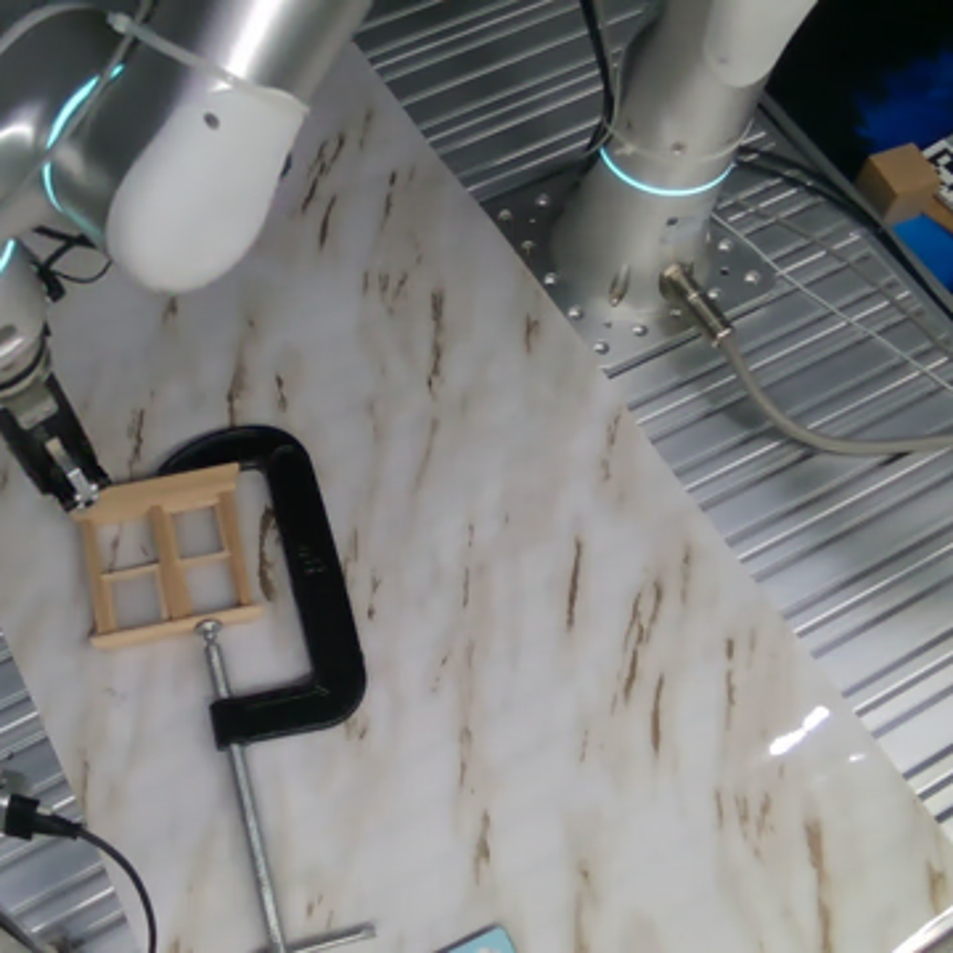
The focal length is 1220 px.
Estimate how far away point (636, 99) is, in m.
1.014
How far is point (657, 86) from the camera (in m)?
0.988
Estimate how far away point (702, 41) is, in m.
0.926
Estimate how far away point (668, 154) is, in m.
1.037
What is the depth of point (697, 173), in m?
1.056
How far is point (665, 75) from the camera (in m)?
0.976
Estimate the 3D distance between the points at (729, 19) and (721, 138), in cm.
14.8
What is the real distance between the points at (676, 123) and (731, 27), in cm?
11.7
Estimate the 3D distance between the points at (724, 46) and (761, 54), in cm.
4.4
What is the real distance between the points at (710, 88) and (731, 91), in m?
0.019
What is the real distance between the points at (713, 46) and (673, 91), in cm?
6.2
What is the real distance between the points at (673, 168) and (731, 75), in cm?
10.8
